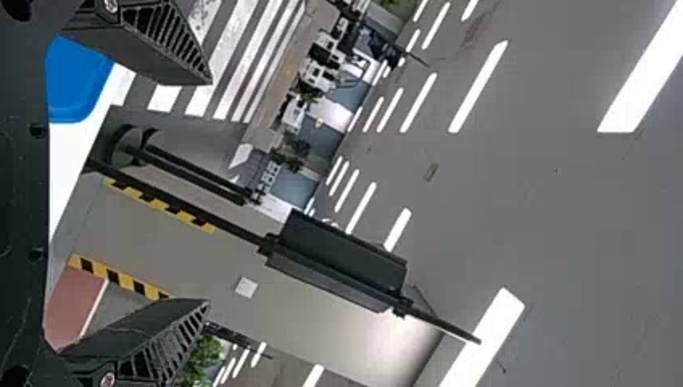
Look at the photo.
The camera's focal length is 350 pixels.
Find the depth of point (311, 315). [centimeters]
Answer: roughly 249.0 cm
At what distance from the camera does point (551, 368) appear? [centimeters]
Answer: roughly 175.1 cm
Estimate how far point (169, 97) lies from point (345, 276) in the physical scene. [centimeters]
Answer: roughly 190.6 cm
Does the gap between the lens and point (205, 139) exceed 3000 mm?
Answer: yes
